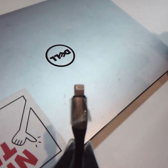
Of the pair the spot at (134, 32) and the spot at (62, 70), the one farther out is the spot at (134, 32).
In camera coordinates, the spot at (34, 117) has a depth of 179 millimetres.
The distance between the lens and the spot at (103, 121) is 185 millimetres.
